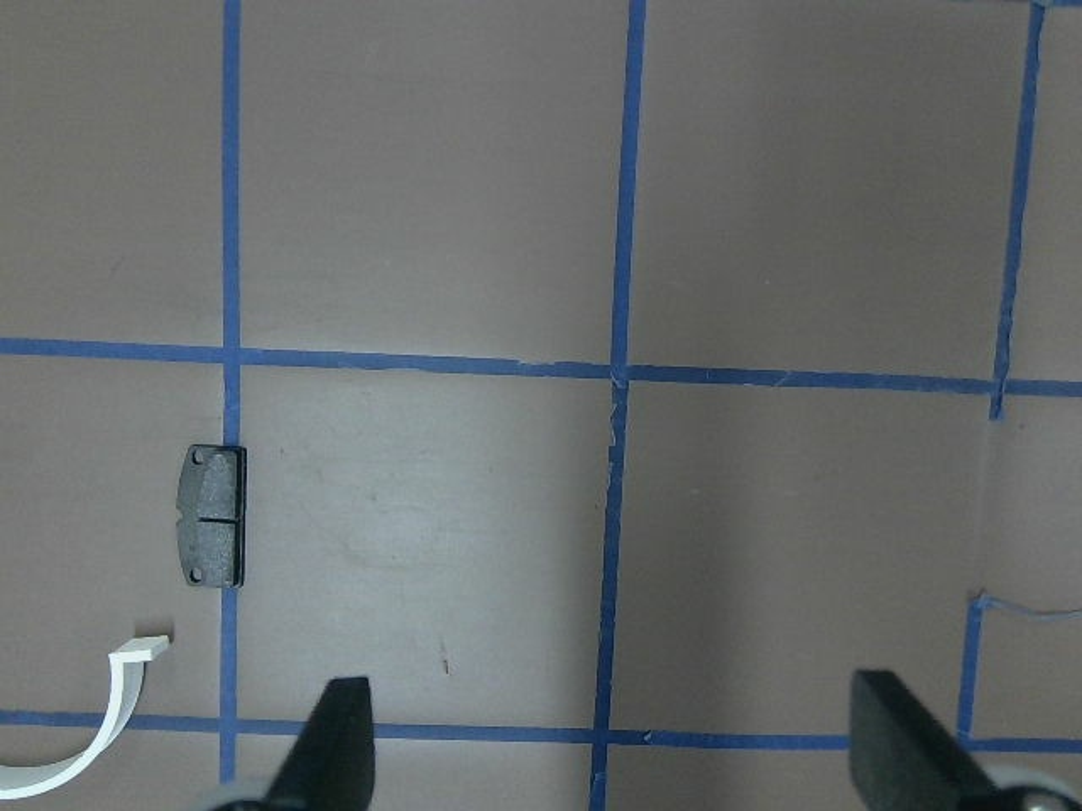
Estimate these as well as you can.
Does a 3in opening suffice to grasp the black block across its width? yes
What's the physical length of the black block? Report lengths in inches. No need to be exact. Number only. 4
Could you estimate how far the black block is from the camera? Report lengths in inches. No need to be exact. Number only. 19
